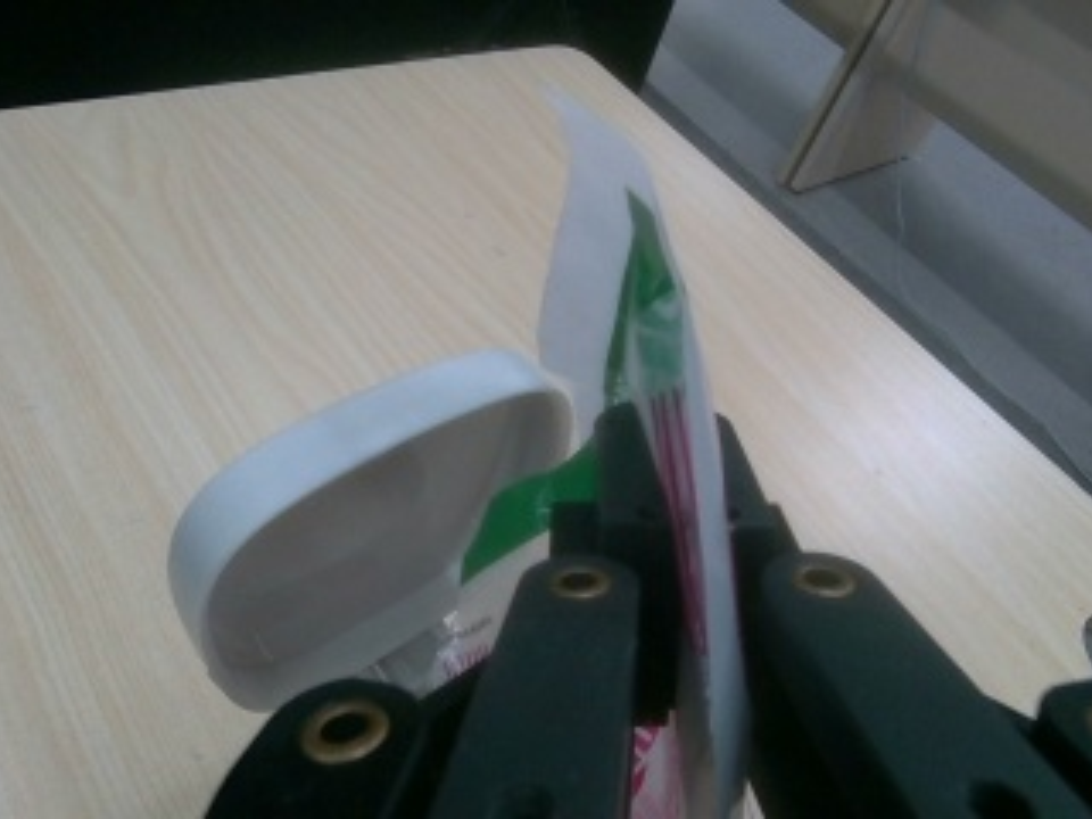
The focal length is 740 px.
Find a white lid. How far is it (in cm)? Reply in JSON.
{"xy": [329, 527], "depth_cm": 11.7}
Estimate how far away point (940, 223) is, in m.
1.803
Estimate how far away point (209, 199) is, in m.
0.374
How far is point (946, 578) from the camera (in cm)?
35.9
